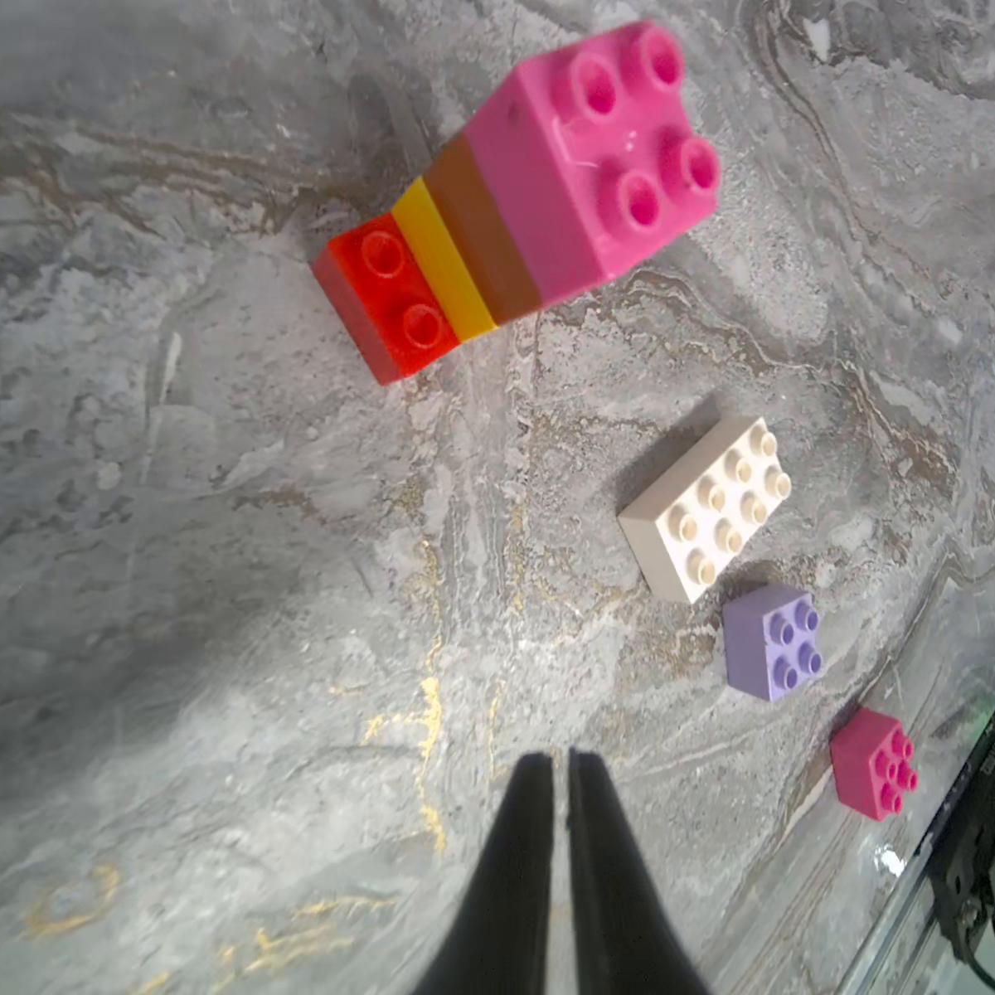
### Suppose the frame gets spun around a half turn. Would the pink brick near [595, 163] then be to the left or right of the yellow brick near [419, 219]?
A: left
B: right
A

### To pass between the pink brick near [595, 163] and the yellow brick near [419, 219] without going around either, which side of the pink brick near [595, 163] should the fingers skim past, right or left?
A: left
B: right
A

